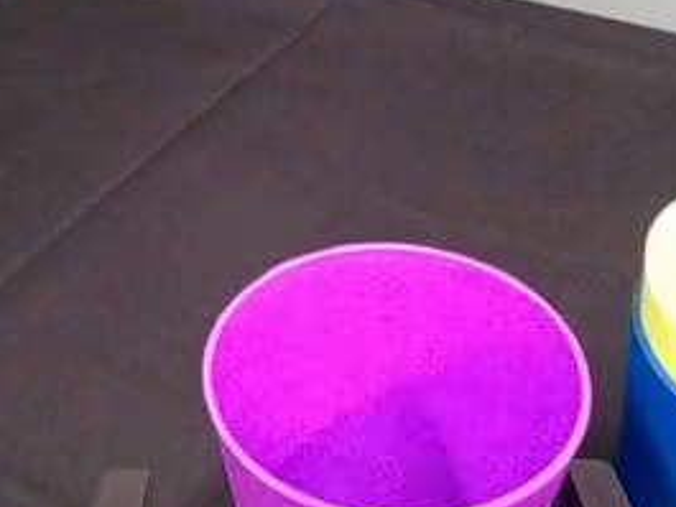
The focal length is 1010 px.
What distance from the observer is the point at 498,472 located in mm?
202

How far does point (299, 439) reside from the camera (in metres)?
0.21

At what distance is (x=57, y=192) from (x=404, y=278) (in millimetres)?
188

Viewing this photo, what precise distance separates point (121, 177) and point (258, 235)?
0.199 ft

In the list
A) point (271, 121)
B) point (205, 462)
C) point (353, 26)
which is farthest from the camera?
point (353, 26)

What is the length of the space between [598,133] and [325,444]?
0.710ft

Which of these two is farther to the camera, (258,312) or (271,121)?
(271,121)

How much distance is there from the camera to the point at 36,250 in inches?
12.55

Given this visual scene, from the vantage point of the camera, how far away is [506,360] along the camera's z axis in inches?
7.48

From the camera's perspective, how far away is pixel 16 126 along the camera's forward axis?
378mm

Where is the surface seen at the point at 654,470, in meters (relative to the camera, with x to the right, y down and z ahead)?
(0.055, 0.038, 0.182)

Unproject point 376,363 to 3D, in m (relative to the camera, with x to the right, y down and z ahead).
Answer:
(0.008, 0.022, 0.206)

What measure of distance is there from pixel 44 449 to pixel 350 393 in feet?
0.30

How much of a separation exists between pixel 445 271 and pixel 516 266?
5.29 inches

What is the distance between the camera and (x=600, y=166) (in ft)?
1.20

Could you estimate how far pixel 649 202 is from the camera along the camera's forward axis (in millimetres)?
350

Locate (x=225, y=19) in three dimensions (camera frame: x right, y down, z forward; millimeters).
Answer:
(-52, -108, 455)

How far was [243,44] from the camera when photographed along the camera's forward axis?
435mm

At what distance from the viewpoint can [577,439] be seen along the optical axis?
167 mm

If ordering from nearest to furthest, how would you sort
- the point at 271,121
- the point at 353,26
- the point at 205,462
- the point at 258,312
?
1. the point at 258,312
2. the point at 205,462
3. the point at 271,121
4. the point at 353,26

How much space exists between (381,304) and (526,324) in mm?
30

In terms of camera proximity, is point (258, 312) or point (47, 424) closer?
point (258, 312)

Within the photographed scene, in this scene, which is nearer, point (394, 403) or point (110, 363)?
point (394, 403)
